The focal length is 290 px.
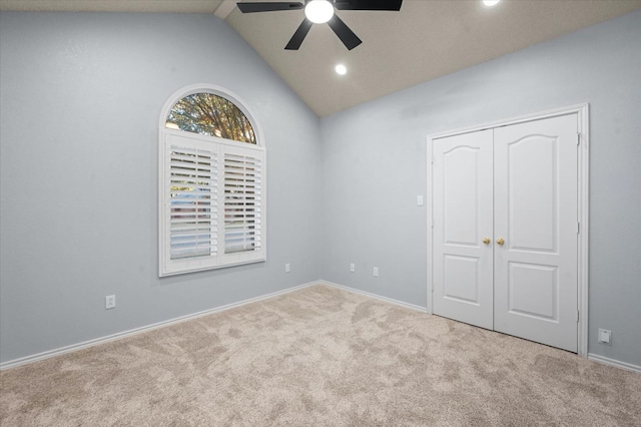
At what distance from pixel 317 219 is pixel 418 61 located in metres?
2.60

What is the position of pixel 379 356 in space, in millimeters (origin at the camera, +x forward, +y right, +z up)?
(2463, 503, -1224)

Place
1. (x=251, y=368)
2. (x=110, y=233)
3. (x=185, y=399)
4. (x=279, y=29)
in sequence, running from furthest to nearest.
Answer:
(x=279, y=29) > (x=110, y=233) > (x=251, y=368) > (x=185, y=399)

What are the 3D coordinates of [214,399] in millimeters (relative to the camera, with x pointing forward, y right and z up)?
(1915, -705, -1239)

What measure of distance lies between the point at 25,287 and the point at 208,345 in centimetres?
157

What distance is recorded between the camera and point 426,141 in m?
3.47

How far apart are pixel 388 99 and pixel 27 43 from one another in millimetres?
3650

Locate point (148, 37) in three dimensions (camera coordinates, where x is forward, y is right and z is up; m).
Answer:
(3.03, -1.81, 1.85)

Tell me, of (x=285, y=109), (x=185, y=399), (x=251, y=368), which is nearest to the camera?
(x=185, y=399)

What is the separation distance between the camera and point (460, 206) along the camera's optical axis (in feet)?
10.5

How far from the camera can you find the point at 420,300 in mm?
3537

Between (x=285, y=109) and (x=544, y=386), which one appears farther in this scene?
(x=285, y=109)

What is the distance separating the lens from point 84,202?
2.65 meters

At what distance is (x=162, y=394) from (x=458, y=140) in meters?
3.55

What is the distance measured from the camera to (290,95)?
4.37 m

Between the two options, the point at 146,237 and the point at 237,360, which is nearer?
the point at 237,360

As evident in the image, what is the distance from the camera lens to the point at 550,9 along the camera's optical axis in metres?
2.40

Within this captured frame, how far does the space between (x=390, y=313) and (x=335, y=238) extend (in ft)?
4.99

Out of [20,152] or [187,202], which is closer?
[20,152]

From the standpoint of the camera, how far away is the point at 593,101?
7.92 ft

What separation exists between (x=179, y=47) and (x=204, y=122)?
829 millimetres

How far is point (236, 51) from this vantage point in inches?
148

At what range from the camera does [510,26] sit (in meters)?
2.62
